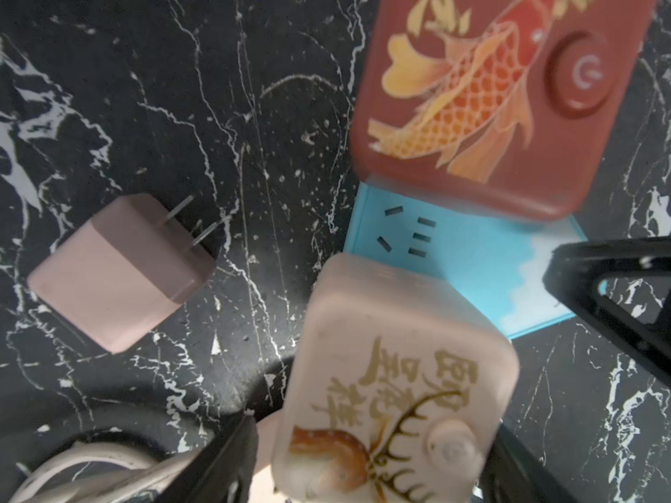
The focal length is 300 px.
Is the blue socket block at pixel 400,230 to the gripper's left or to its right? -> Right
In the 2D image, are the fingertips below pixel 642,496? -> No
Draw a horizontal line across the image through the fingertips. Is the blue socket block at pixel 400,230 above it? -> Yes
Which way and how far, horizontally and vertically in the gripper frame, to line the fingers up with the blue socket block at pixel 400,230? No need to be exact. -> 0.02 m right; 0.04 m up
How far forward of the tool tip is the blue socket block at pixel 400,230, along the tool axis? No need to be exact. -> 0.07 m
